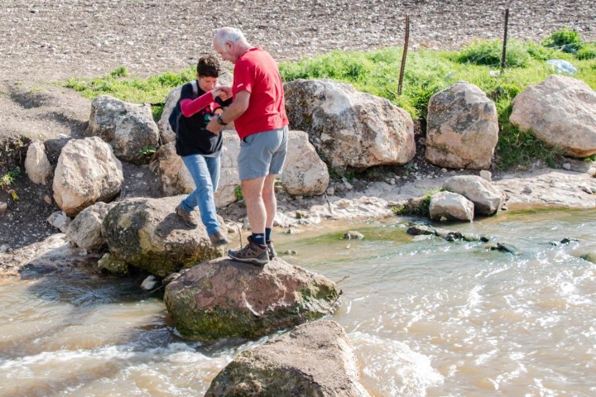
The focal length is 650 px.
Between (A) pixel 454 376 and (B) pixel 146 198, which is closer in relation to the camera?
(A) pixel 454 376

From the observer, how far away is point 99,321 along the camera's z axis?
5555 mm

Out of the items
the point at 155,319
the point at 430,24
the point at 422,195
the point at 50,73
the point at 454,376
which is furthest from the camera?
the point at 430,24

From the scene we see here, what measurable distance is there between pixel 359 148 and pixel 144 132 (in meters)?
2.94

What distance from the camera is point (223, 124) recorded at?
16.7 feet

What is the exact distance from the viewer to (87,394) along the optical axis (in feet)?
14.5

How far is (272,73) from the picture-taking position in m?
4.99

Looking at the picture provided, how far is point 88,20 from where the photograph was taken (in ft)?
47.7

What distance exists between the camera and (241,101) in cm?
482

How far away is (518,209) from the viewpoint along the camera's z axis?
858 cm

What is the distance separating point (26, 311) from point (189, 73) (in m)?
6.04

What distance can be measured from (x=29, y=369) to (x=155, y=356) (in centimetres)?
90

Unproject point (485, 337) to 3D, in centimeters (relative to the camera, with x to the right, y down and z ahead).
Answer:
(147, 110, 510)

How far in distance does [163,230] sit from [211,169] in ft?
2.59

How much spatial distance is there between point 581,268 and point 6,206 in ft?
20.8

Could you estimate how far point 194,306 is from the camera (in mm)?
5305

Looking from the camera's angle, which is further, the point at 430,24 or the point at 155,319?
the point at 430,24

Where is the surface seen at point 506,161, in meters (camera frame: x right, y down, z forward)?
(3.14, -0.55, 9.77)

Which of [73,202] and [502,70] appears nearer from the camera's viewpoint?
[73,202]

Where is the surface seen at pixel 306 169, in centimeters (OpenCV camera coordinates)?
(12, -38, 859)

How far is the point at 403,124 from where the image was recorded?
9398 millimetres

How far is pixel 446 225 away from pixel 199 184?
11.7 ft

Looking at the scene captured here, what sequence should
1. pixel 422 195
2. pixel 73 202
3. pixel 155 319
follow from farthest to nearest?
1. pixel 422 195
2. pixel 73 202
3. pixel 155 319
